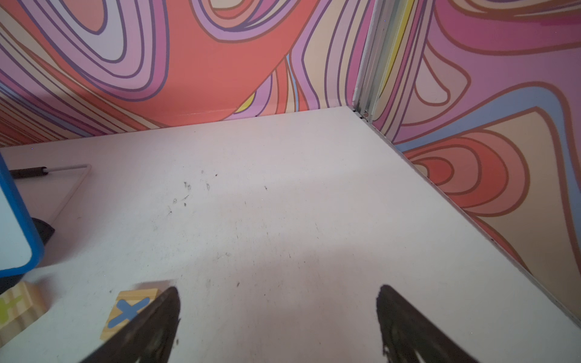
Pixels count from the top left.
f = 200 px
lateral correction for the block at x=132, y=301 - Left.
remaining fingertip advance to the block at x=132, y=301 - 3.8 cm.
